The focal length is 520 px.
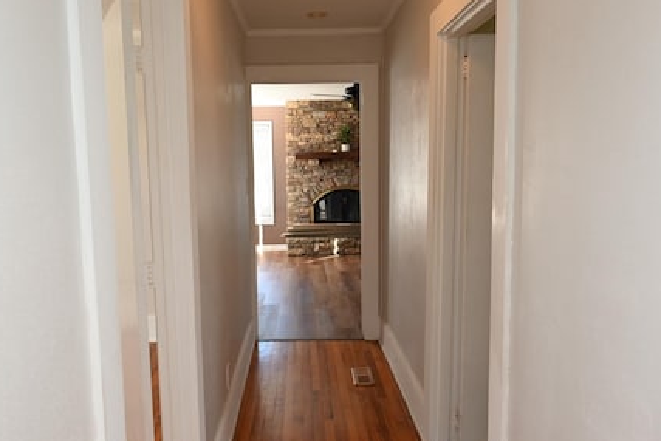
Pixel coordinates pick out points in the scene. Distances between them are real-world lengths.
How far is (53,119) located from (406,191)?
254 centimetres

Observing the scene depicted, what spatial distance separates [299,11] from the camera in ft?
11.3

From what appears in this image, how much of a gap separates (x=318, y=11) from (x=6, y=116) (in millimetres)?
3076

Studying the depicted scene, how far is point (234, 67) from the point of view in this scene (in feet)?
10.9

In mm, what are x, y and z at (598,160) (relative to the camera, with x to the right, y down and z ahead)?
(554, -125, 1119)

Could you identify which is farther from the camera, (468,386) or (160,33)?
(468,386)

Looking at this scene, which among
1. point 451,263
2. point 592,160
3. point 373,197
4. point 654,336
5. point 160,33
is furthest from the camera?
point 373,197

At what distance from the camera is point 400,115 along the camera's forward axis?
3.42 metres

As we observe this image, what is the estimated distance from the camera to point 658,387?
94 cm

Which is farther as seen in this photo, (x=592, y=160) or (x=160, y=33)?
(x=160, y=33)

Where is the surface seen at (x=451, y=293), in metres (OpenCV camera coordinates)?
(0.56, 0.34, 2.48)

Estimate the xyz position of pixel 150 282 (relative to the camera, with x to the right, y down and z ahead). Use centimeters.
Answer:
(-63, 22, 179)

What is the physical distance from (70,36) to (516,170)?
1203mm

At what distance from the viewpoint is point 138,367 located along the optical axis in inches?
69.4

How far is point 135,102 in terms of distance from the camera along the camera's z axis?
1.69m

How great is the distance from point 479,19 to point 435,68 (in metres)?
0.40

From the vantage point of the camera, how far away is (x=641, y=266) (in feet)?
3.22

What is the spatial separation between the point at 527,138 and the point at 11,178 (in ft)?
4.12

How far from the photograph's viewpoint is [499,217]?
5.32 feet

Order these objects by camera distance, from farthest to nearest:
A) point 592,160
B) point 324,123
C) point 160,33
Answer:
point 324,123 > point 160,33 > point 592,160

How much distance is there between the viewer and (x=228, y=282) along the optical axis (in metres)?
2.86

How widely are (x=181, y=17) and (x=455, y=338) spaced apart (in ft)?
6.01

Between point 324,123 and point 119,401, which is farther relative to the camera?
point 324,123
